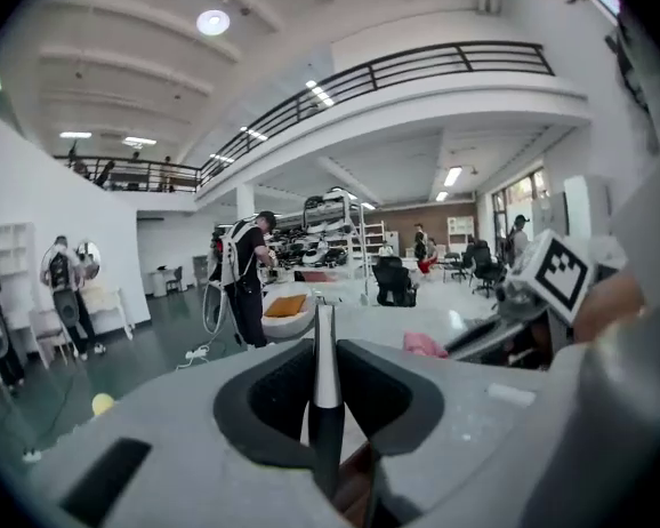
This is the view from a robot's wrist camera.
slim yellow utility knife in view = No.
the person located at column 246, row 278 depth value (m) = 1.42
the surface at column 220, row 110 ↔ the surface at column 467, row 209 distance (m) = 7.94
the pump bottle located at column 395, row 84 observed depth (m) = Not visible.
